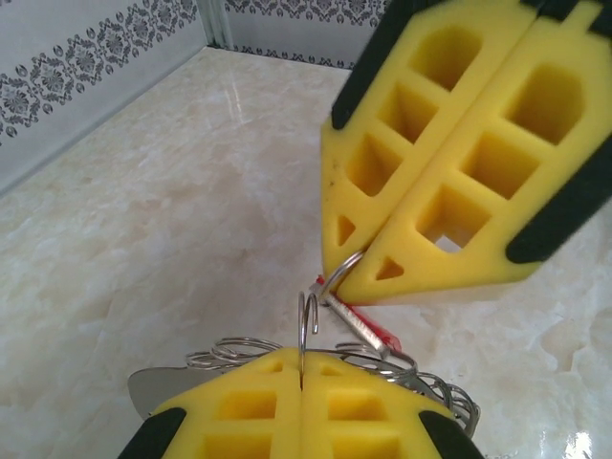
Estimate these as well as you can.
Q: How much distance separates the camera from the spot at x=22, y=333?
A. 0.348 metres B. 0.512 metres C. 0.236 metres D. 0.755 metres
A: A
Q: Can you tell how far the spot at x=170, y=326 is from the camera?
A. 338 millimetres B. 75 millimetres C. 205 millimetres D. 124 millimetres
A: A
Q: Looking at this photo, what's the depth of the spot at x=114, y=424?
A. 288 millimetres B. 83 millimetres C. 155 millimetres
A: A
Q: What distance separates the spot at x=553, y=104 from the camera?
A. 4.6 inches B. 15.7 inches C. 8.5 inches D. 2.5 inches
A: D
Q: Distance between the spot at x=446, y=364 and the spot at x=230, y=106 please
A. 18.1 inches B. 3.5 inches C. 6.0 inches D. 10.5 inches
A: A
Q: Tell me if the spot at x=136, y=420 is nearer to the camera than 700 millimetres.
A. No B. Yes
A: B
